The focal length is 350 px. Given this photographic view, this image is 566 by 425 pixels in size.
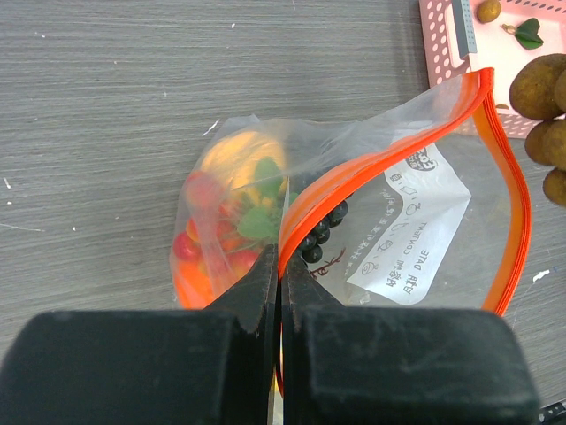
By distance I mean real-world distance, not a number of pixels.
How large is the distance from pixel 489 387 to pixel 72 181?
0.355m

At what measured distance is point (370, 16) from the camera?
0.433 metres

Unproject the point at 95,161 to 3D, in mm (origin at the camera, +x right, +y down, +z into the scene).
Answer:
(-174, -49, 321)

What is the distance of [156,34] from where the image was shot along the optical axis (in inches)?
13.98

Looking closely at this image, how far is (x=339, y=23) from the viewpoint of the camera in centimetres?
41.9

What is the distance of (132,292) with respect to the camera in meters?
0.312

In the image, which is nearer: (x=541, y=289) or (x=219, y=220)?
(x=219, y=220)

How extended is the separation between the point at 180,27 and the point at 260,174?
0.193 m

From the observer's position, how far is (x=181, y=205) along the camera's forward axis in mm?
331

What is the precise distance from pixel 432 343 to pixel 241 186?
275mm

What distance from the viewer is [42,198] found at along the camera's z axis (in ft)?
0.996

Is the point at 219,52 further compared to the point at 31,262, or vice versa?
the point at 219,52

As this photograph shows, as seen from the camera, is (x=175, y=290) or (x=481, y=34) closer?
(x=175, y=290)

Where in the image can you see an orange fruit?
(232,161)

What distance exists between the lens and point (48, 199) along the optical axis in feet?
1.000

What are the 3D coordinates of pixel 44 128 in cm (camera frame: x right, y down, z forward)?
(-21.7, -7.7, 31.3)

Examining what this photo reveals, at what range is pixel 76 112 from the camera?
0.323 m

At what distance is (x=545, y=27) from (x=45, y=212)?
695 millimetres
